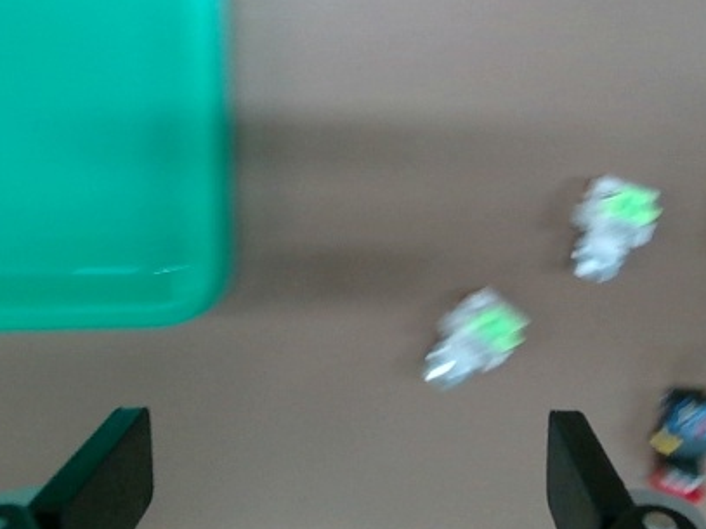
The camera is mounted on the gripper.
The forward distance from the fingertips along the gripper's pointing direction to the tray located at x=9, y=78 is 229 millimetres.
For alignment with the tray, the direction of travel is left.
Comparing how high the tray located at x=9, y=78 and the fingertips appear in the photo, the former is higher.
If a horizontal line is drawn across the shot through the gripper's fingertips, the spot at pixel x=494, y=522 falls below it.
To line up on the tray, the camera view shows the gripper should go up.
